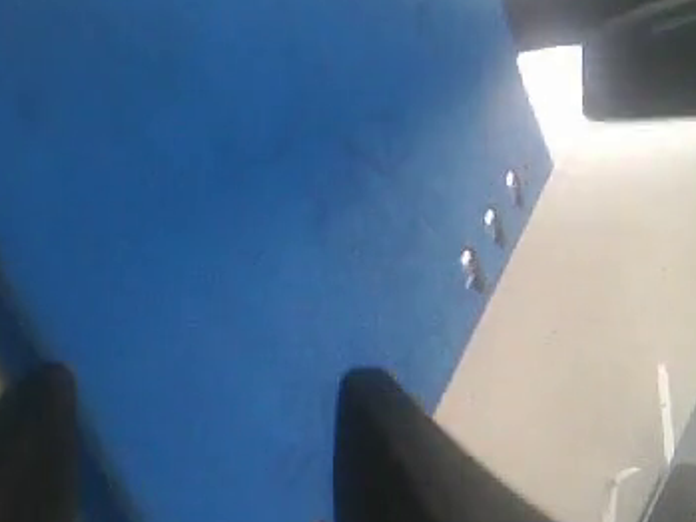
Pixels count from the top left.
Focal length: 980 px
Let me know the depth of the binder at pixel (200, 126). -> 16.6 cm
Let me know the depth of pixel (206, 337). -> 16.6 cm
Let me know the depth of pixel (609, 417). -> 44.2 cm
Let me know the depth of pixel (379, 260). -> 21.8 cm
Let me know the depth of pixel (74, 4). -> 14.1 cm
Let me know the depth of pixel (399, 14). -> 22.9 cm
